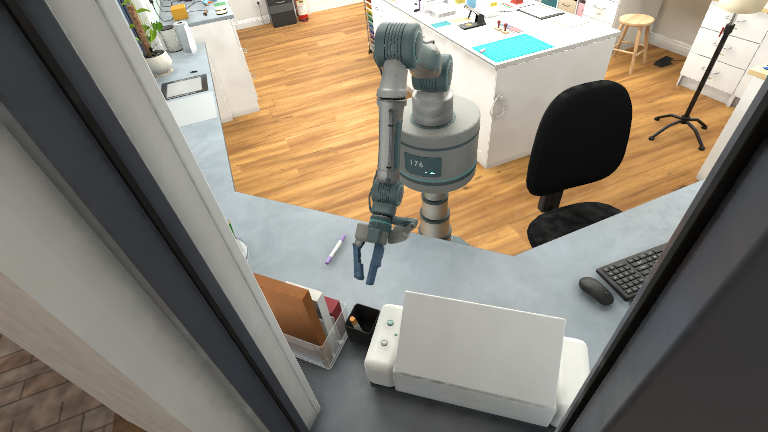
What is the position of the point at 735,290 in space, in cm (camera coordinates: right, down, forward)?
(14.1, 3.0, 15.7)

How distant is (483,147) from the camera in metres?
2.895

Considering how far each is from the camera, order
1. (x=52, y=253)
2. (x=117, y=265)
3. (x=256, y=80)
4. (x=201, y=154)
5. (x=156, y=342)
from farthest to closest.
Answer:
(x=256, y=80) > (x=201, y=154) > (x=156, y=342) > (x=117, y=265) > (x=52, y=253)

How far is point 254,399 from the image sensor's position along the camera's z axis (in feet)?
2.260

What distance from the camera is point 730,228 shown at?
0.536 feet

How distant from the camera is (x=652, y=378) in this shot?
21.4 cm

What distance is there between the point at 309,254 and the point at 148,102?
1.075 m

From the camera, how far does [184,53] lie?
10.508 feet

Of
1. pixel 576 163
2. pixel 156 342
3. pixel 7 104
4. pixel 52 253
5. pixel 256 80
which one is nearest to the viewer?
pixel 7 104

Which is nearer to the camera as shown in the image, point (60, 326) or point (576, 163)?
point (60, 326)

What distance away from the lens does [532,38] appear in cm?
265.8

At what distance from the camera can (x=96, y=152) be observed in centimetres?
35.9

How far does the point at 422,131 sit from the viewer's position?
4.636 feet

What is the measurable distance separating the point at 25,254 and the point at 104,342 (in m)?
0.138

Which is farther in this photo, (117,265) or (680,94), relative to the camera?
(680,94)

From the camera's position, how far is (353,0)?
260.06 inches

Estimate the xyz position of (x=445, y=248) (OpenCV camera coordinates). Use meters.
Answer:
(0.224, 0.118, 1.431)

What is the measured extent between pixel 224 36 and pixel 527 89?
102.63 inches

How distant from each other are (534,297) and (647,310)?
1082 millimetres

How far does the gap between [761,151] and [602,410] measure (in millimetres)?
211

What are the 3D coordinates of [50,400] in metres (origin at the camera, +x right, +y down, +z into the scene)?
(-1.773, 0.981, 2.087)

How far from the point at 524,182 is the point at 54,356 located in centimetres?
270.0

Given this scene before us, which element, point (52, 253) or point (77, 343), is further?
point (77, 343)
